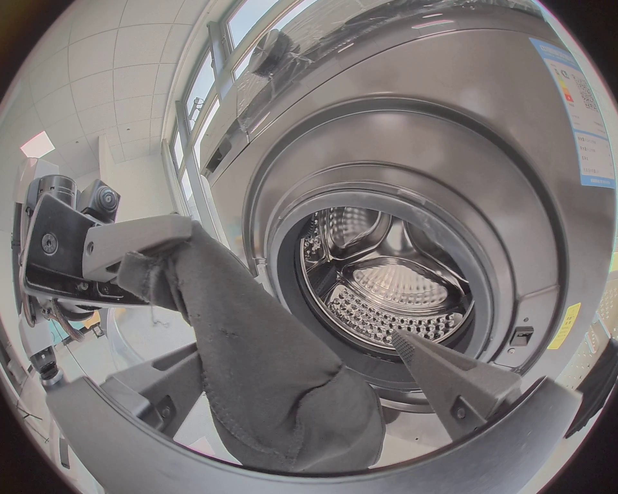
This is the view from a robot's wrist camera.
how much farther is pixel 370,140 compared to pixel 165,254
Tell me briefly. Roughly 58mm farther from the camera.
What is the distance between pixel 431,211 and pixel 165,254, measured point to point? Tell me briefly. Close to 167mm.
Find the depth of pixel 184,133. Tell me briefly. I'd say 1923mm.
How far into the scene is pixel 360,181, counting from the camera? Tell me briefly. Somewhere near 139mm.
How far away from the viewer does pixel 174,172 sit? Tell me briefly. 2828mm from the camera.
What's the camera depth reading for pixel 431,211? Tell me briefly. Looks like 109mm.
is the camera less than 700mm away from pixel 262,247
(yes/no) yes
Length of the straight line joining pixel 370,140 and pixel 174,172? Tell me briefly. Straight line: 4323mm.
